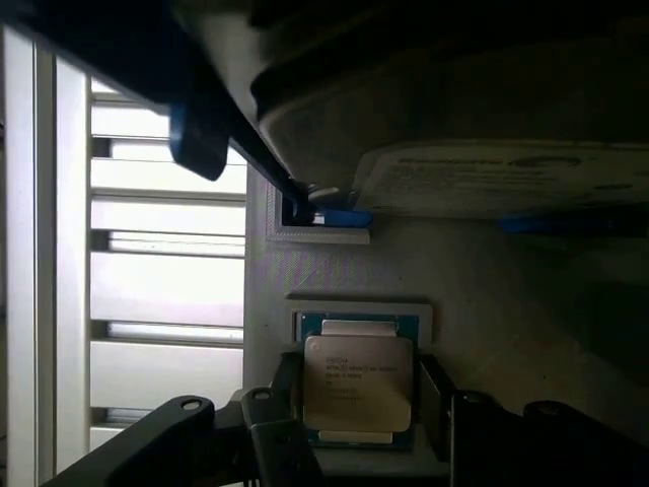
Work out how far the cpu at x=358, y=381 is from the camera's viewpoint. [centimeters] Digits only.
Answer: 14.5
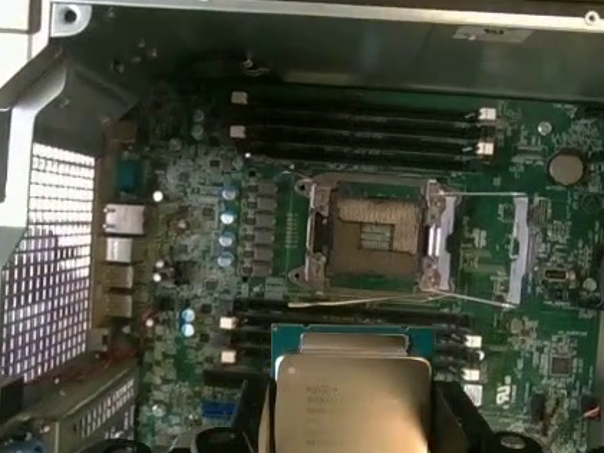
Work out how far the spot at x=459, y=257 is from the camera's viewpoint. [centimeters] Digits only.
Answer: 35.2
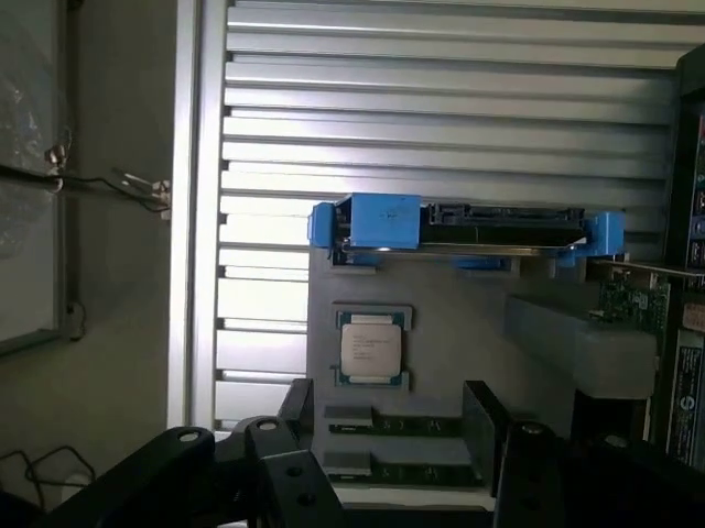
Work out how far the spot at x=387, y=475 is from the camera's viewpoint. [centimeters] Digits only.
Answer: 31.5
